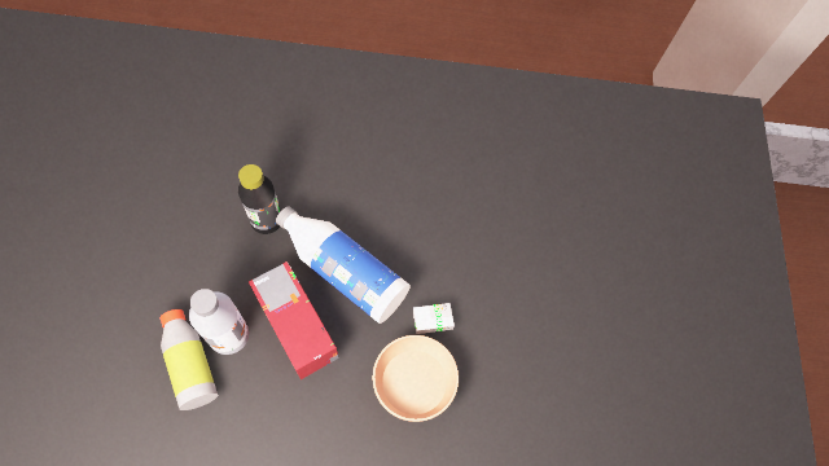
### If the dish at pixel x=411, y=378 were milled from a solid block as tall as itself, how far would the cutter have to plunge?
3.0 centimetres.

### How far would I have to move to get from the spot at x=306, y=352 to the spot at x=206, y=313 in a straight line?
13.8 centimetres.

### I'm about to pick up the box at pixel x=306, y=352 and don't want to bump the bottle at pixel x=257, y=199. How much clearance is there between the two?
7.6 centimetres.

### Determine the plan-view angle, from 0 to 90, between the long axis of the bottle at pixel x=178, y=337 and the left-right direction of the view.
66 deg.

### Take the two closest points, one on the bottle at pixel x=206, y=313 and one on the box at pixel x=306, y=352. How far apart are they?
2.8 centimetres.

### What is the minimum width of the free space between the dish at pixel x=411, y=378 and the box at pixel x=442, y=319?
1.6 centimetres.

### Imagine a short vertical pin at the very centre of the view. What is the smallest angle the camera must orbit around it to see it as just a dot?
25 deg.

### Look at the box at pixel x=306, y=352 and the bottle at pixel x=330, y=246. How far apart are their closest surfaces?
2.0 centimetres.

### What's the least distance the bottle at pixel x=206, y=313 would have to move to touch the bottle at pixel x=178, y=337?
0.7 centimetres.

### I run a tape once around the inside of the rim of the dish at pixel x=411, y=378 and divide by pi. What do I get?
10.5 centimetres.

